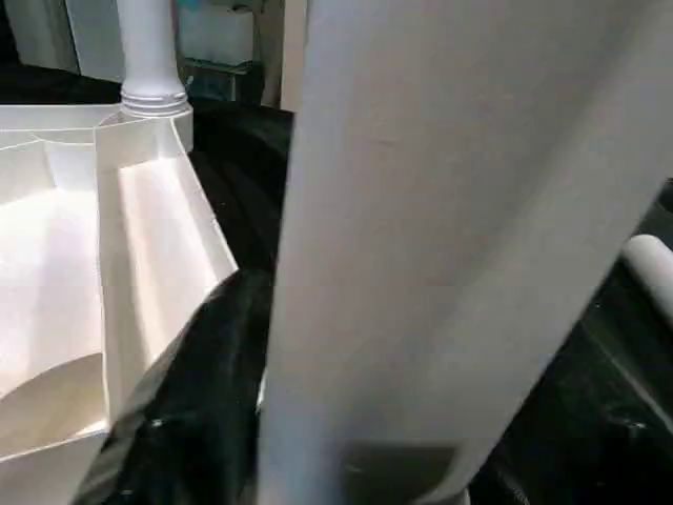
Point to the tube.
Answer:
(421, 210)

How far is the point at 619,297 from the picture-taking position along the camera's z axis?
0.218 metres

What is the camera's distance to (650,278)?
0.224 m

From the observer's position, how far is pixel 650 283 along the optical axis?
223 mm
